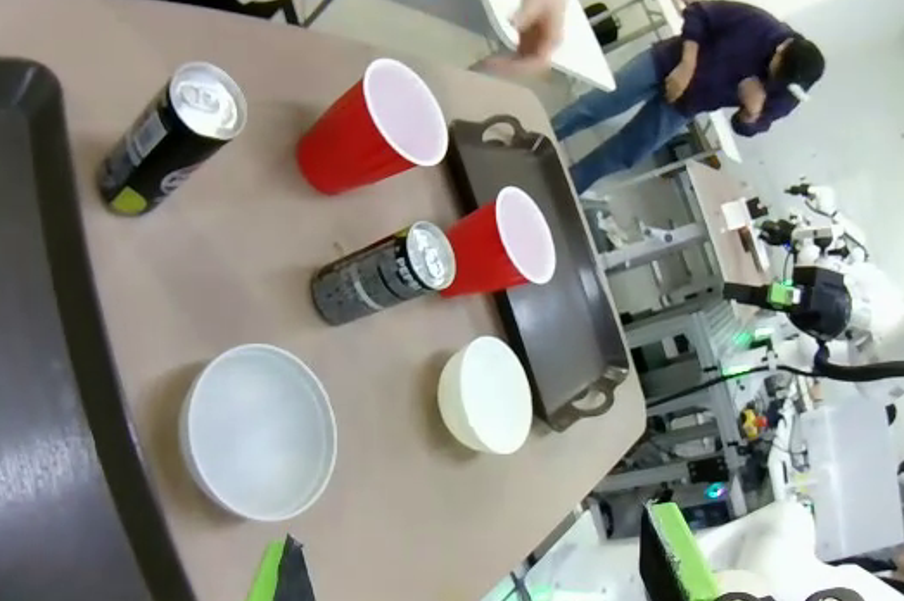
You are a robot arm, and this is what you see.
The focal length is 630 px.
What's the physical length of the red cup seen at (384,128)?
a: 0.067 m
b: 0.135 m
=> b: 0.135 m
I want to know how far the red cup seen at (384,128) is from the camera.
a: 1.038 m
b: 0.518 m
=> b: 0.518 m
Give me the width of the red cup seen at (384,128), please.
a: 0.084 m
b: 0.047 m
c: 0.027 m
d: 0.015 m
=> a: 0.084 m
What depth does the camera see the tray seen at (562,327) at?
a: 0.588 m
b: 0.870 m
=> b: 0.870 m
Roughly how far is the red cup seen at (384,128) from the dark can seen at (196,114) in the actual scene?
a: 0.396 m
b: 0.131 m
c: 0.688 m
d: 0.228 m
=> d: 0.228 m
